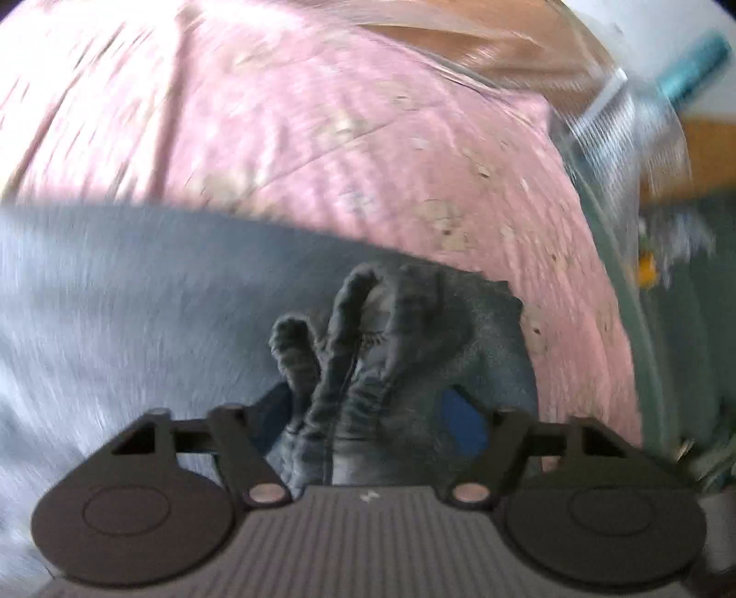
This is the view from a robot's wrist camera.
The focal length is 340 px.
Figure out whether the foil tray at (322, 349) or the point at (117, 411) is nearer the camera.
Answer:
no foil tray visible
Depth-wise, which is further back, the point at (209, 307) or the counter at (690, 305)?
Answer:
counter not visible
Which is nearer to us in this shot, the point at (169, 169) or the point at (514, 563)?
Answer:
the point at (514, 563)
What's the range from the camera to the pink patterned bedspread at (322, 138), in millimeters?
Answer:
261 millimetres
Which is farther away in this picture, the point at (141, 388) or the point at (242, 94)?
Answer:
the point at (242, 94)
